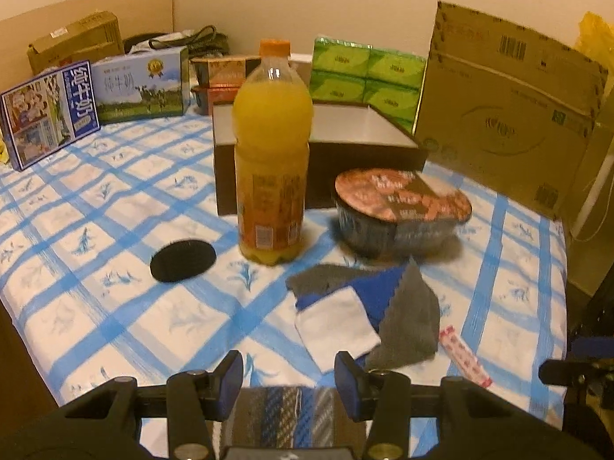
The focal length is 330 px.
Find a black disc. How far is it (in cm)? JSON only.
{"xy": [182, 260], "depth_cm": 41.7}
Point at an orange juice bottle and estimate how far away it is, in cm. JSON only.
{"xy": [273, 151], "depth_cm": 32.7}
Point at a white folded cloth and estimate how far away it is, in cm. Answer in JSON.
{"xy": [335, 326], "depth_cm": 34.5}
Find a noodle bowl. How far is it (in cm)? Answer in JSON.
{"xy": [402, 213], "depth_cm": 38.4}
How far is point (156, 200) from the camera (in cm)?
52.0
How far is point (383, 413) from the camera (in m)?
0.077
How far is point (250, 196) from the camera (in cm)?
36.8
